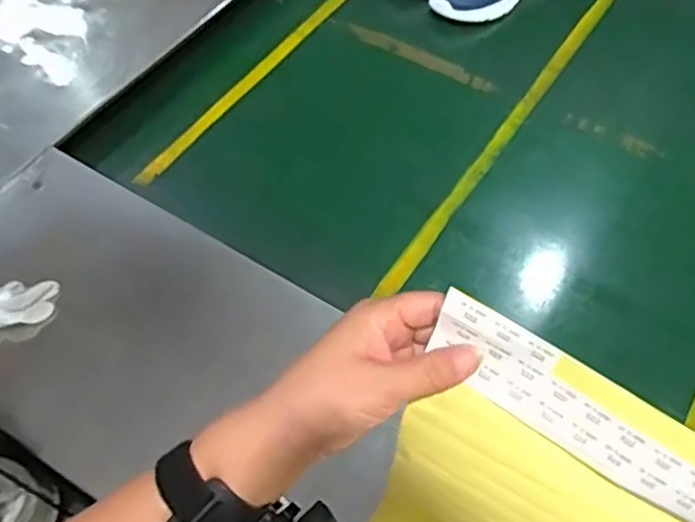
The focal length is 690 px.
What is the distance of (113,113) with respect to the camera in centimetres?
96.2

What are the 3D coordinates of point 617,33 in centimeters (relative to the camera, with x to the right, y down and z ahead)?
(47.1, -39.5, 114.6)

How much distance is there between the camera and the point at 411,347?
1.249ft

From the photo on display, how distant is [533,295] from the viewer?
73.8 cm

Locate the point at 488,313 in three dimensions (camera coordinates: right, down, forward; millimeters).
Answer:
(73, 27, 343)

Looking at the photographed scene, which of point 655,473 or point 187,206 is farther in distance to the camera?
point 187,206

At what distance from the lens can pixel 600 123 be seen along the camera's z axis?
87.1 cm

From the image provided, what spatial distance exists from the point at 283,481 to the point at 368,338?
0.295ft

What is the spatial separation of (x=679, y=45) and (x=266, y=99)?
0.71m

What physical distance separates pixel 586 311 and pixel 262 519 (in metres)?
0.47

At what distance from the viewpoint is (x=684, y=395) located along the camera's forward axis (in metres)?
0.66

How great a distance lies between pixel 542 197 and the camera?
81.9cm

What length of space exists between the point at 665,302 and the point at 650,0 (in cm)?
64.1

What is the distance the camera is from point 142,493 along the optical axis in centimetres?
37.1

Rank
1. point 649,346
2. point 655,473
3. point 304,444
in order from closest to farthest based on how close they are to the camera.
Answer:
point 655,473
point 304,444
point 649,346

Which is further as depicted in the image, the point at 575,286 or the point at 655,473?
the point at 575,286

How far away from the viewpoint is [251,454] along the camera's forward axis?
356 mm

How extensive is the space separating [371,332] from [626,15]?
3.319 feet

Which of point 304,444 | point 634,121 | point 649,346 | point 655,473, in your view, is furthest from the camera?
point 634,121

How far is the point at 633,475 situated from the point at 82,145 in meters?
0.81

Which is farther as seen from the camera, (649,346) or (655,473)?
(649,346)

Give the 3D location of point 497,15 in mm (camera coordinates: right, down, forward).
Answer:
(228, -366, 1013)

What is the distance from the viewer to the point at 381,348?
361mm
